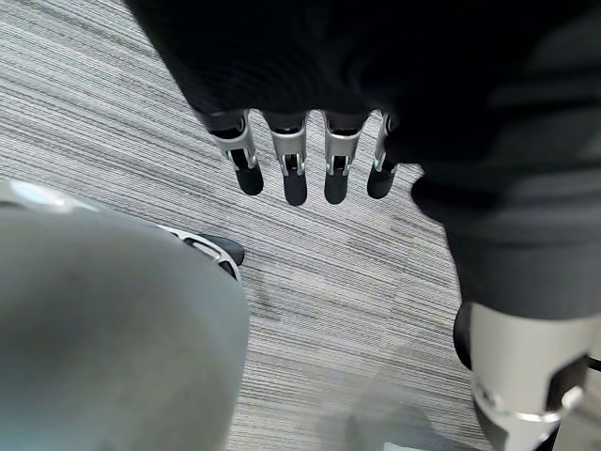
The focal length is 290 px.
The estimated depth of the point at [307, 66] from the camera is 62 millimetres.
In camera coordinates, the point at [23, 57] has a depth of 456 millimetres.
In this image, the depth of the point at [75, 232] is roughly 146 millimetres.
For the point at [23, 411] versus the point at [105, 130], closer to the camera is the point at [23, 411].
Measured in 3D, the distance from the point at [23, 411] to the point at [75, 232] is 80 millimetres.
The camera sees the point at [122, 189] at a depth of 507 millimetres.
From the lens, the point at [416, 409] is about 678 millimetres away.
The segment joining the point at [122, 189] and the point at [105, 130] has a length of 100 millimetres.
